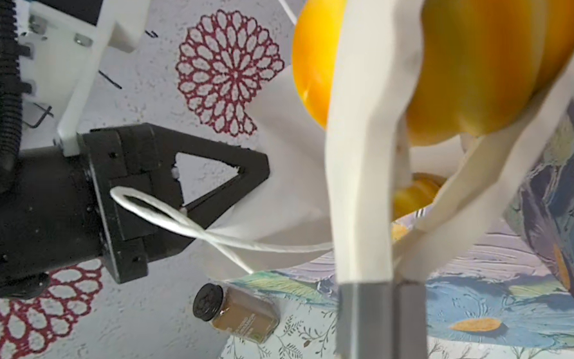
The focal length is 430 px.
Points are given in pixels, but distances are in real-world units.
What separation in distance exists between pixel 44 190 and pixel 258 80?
1.695 ft

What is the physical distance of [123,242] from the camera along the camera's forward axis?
0.710 ft

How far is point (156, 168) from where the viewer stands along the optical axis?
0.756 ft

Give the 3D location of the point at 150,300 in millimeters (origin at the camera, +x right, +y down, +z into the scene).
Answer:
(-189, 167, 680)

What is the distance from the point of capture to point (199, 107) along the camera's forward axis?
2.214ft

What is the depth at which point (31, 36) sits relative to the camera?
0.780 ft

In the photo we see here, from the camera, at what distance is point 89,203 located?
0.23 meters

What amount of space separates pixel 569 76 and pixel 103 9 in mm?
219

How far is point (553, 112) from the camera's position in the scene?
85 mm

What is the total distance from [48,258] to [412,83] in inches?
8.20

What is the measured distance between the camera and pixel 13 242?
217mm

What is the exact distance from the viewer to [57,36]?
0.24 metres

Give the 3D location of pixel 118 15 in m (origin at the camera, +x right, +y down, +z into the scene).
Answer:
(-0.079, -0.075, 0.242)

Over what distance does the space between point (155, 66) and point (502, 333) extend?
1.763ft

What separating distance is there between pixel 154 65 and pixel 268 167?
1.319ft

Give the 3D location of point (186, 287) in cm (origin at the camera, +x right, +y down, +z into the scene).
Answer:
(-14.4, 15.7, 70.5)

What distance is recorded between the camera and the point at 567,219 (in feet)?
0.81
